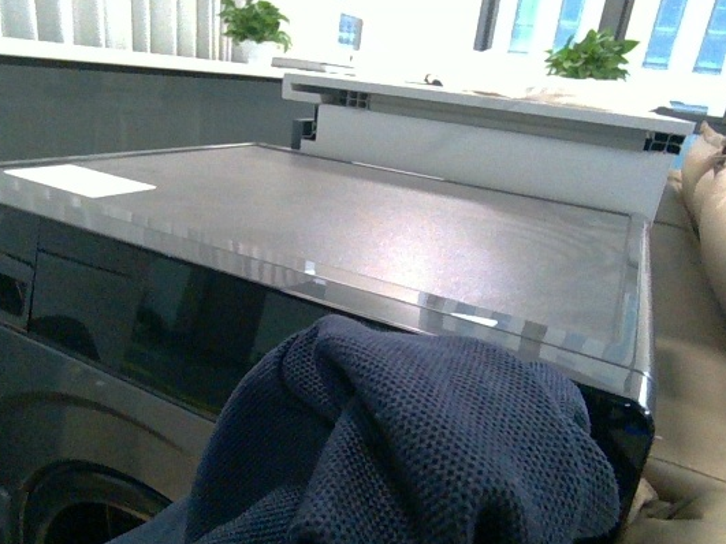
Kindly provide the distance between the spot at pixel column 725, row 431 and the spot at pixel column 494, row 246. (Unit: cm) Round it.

Straight line: 32 centimetres.

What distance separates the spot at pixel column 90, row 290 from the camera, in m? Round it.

It's 0.38 metres away.

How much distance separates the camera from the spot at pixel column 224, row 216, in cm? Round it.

Roughly 47 centimetres.

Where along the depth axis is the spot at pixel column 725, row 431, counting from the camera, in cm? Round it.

Around 54 centimetres.

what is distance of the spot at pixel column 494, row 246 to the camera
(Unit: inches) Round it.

I'd estimate 19 inches.

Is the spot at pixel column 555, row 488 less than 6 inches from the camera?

yes

